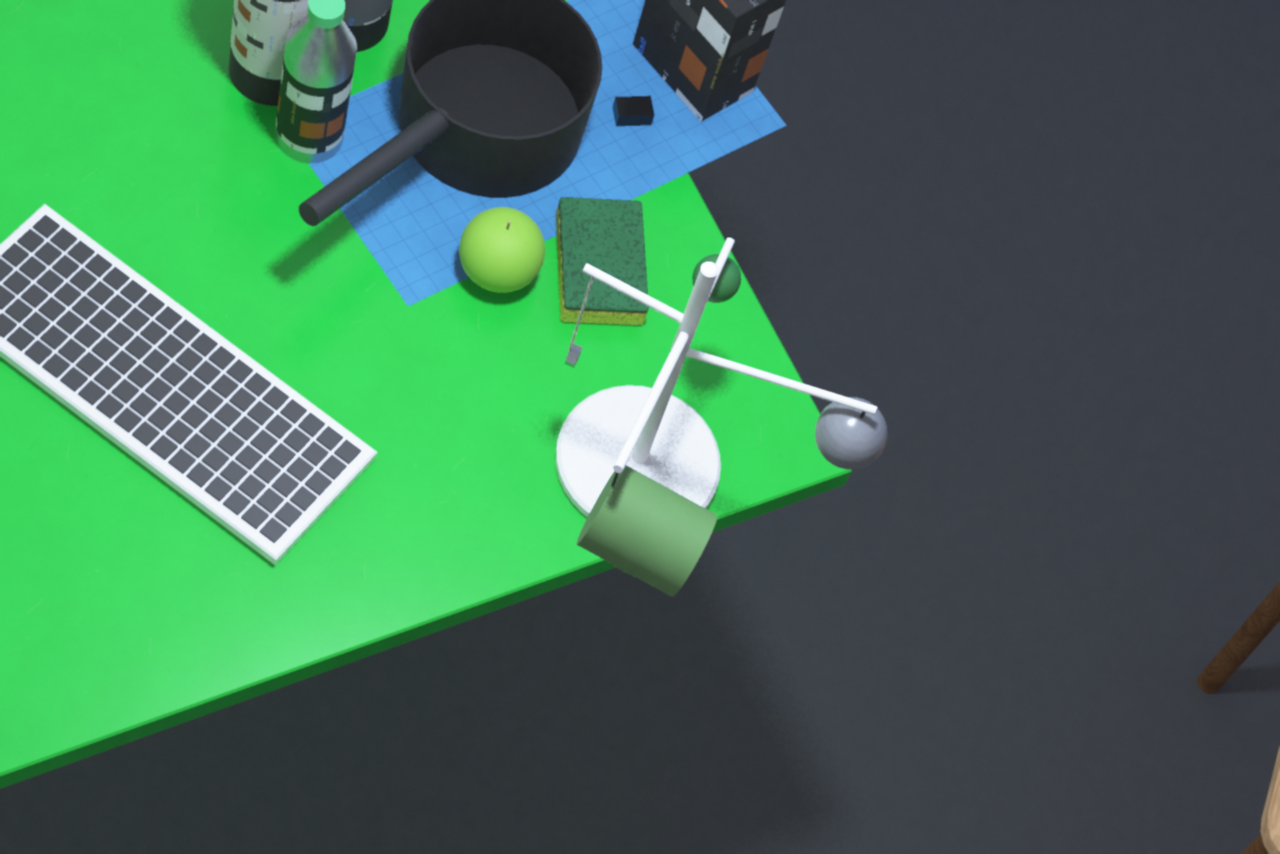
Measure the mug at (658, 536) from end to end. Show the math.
True span ≈ 8.8 cm
Edges: (595, 502), (698, 558)
Apparent span = √((698 − 595)² + (558 − 502)²) = 117 px
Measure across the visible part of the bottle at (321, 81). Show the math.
True span ≈ 5.9 cm
Edges: (281, 76), (351, 85)
Apparent span = √((351 − 281)² + (85 − 76)²) = 71 px
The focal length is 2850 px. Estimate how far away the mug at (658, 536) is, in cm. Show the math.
Distance = focal length × true span / apparent span = 2850 × 8.8 / 117 = 214.4 cm
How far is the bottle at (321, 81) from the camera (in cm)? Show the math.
Distance = focal length × true span / apparent span = 2850 × 5.9 / 71 = 236.8 cm
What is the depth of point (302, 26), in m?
2.353
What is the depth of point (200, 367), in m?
2.346
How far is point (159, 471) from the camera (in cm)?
230.0
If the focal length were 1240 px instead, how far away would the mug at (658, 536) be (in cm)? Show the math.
Distance = focal length × true span / apparent span = 1240 × 8.8 / 117 = 93.3 cm
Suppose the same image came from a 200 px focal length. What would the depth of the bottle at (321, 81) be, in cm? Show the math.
Distance = focal length × true span / apparent span = 200 × 5.9 / 71 = 16.6 cm
